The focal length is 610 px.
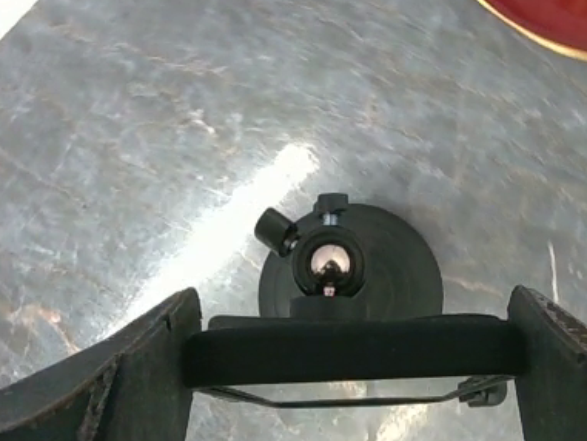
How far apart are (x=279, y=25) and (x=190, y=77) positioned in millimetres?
67

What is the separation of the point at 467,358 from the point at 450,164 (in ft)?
0.89

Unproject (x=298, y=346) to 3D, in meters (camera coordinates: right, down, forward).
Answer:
(0.001, 0.027, 0.131)

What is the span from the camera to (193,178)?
403 mm

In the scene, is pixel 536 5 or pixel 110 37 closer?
pixel 536 5

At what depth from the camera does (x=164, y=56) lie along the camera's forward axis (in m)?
0.40

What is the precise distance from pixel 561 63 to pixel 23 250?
0.37m

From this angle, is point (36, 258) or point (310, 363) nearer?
point (310, 363)

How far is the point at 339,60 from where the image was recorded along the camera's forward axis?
388 millimetres

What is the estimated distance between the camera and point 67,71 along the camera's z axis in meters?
0.41

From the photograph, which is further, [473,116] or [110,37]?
[110,37]

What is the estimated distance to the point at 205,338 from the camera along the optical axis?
5.35 inches

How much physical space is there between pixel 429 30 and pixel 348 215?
0.425ft

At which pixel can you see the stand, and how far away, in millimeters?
(390, 273), 354 millimeters

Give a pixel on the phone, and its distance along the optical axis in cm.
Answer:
(353,353), 13.0 cm

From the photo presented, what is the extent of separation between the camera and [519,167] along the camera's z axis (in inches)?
14.84

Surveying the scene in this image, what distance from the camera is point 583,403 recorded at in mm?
91

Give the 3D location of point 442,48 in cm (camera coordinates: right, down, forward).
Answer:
(9.6, -11.0, 38.0)

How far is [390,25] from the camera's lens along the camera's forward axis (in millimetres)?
383
